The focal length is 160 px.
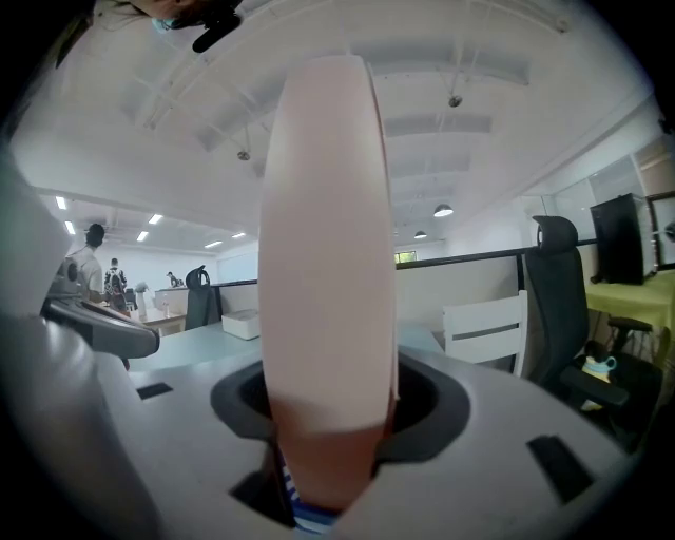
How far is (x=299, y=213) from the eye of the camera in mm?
64

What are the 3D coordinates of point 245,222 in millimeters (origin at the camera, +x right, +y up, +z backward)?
(-2384, 1141, -3681)

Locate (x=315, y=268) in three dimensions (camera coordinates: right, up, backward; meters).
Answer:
(-0.009, -0.001, -0.062)

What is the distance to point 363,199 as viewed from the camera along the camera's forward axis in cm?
6.3

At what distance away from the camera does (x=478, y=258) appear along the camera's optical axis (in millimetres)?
573

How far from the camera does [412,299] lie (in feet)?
2.142

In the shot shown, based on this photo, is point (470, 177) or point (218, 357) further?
point (470, 177)

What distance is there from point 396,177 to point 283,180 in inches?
186.05

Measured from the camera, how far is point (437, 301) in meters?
0.620

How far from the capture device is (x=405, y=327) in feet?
2.003

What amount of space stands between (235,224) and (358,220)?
14.193ft

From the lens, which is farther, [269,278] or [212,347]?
[212,347]

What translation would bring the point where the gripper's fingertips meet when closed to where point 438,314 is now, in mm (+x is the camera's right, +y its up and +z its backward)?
(447, -160, -509)

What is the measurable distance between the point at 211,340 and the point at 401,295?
86.8 cm

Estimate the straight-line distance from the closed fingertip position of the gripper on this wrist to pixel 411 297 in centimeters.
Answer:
64.6

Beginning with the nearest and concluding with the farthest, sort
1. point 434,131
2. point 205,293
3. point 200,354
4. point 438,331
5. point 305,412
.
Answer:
1. point 305,412
2. point 200,354
3. point 438,331
4. point 205,293
5. point 434,131

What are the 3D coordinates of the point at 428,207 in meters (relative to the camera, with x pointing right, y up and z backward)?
(3.185, 2.076, -4.959)

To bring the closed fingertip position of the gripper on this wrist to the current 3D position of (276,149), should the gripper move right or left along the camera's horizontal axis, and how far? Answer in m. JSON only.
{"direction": "left", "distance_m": 0.024}

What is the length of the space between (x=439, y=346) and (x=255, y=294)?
0.930 metres

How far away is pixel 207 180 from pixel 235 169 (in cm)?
70.5

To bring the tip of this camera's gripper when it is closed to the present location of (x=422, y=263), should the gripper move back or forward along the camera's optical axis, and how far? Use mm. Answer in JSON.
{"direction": "forward", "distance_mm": 546}

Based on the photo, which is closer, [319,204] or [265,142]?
[319,204]

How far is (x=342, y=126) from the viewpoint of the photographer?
65 mm

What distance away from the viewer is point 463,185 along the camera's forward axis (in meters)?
3.500

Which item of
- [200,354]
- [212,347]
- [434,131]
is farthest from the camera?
[434,131]

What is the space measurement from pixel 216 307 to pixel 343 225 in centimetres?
130.6

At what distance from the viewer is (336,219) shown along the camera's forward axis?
6.3 cm
